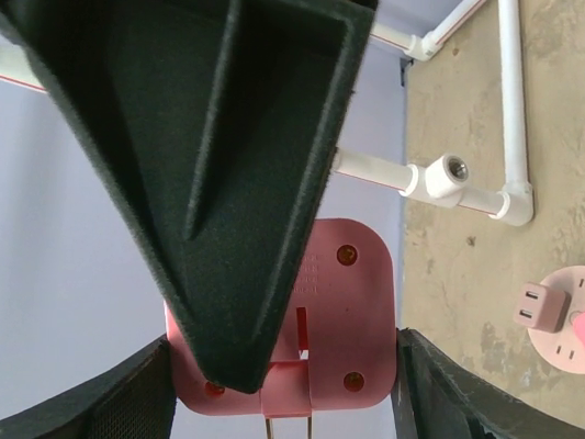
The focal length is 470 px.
Which direction, right or left, would a robot push the small plug at (539, 314) to get it to the pink square adapter at (333, 361)?
(1) right
(2) left
=> 2
Moving the pink square adapter at (333, 361) so it sits at the small plug at (539, 314): farther from the camera, or closer to the camera?
(1) farther
(2) closer
=> 1
